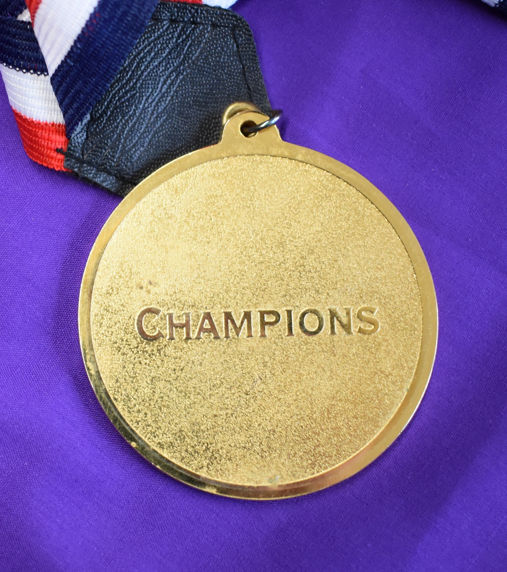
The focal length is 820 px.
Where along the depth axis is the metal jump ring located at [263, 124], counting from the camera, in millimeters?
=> 144 millimeters
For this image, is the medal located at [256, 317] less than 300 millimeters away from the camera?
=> yes
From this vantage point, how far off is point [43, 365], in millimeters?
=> 146 millimeters
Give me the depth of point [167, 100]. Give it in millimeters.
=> 144 millimeters
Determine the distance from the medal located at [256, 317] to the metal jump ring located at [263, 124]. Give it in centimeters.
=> 3 centimeters
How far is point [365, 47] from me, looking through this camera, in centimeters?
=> 15 centimeters
